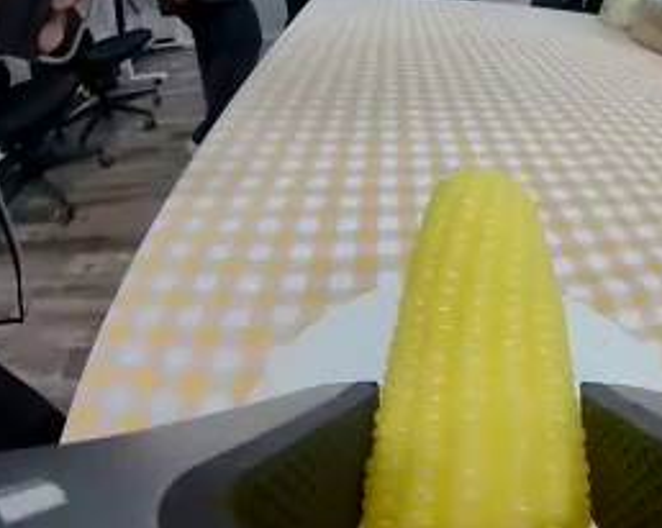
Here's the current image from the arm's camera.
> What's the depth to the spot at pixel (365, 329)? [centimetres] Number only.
16.0
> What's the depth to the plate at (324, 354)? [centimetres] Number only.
15.6
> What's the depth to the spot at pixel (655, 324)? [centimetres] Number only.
14.2
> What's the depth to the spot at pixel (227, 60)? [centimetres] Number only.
142.2
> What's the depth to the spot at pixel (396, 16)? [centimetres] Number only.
57.0
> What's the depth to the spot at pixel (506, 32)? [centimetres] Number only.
49.3
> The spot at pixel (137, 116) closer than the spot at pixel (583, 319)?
nope
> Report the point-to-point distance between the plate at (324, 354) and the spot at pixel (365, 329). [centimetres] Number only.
1.9
